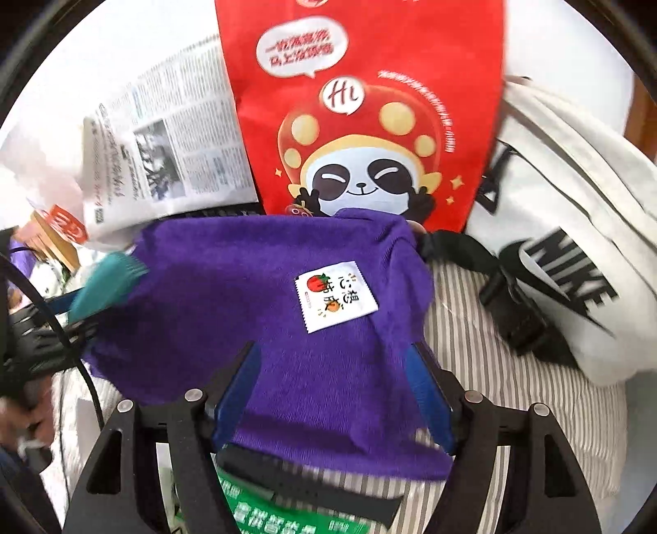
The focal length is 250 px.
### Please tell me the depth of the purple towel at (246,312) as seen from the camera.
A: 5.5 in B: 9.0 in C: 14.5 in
B

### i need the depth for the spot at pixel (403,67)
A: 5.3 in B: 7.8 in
A

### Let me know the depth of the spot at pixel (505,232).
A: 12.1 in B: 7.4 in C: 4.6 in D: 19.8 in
B

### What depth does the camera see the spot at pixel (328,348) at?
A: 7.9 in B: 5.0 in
A

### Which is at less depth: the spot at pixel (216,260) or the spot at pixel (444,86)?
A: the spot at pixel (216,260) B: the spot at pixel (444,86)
B

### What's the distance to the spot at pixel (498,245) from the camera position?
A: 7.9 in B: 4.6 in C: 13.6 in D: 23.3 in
A

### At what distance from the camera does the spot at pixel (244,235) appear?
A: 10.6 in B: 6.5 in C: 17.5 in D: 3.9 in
A

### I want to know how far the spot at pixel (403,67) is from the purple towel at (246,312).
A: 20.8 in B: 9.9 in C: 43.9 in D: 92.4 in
B

